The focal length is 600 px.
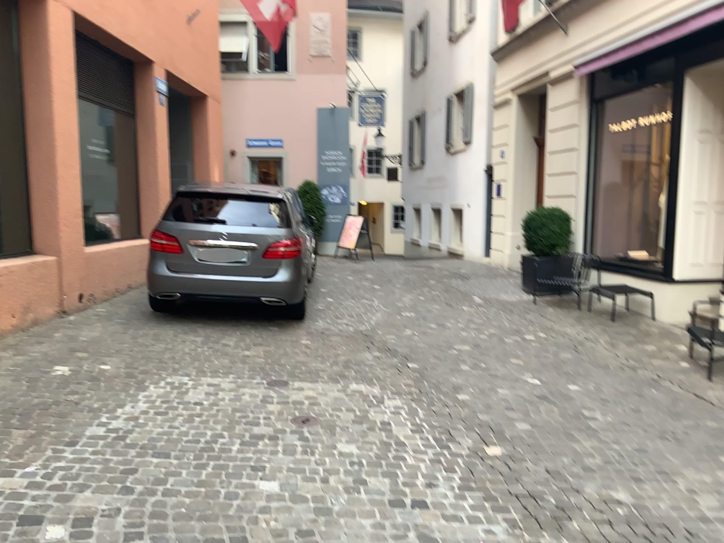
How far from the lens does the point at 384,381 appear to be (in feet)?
16.2

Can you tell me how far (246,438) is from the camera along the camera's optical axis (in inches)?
142

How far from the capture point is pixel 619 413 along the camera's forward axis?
4641 mm

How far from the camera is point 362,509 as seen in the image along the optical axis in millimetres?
2914

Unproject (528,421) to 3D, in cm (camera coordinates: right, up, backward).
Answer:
(124, -108, -432)

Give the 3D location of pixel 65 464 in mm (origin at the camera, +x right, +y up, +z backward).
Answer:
(-1483, -979, -3061)

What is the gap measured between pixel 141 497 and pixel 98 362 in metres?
2.32

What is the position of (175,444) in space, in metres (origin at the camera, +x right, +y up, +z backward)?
(-1.03, -0.99, -3.44)

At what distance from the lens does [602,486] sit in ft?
11.2

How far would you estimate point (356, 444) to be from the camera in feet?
12.1

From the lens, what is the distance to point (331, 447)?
11.8 feet

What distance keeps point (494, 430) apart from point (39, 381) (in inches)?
126

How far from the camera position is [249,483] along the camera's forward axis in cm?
306

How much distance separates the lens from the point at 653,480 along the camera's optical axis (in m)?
3.54
